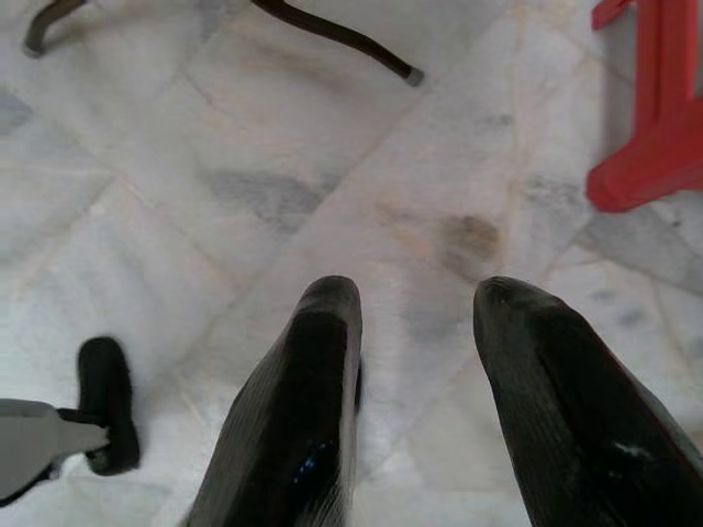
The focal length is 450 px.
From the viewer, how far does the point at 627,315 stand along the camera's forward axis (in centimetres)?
64.7

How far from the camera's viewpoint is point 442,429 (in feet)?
2.083

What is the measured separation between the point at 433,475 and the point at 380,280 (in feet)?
0.946

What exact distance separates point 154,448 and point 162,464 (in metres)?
0.026

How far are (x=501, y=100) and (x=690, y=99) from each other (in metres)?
0.255

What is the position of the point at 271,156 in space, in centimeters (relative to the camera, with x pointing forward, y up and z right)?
(69.3, 16.3, -12.5)

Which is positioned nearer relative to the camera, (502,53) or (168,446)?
(168,446)

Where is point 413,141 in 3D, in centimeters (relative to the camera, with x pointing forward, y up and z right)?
(69.3, 18.7, 9.7)

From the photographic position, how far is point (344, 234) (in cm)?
67.3

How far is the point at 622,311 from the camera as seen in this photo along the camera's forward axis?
25.51 inches

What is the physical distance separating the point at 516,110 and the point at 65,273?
74.9cm

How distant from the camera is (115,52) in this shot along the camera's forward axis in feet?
2.406

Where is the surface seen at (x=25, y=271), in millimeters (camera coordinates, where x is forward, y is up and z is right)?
(681, -18, -505)

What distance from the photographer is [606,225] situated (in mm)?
663

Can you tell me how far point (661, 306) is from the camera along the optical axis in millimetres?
648

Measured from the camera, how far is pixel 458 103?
2.300ft

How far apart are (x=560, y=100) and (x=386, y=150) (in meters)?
0.291

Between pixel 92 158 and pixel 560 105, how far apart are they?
749 millimetres

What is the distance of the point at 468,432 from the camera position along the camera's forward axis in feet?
2.076

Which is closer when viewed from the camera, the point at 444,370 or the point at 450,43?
the point at 444,370
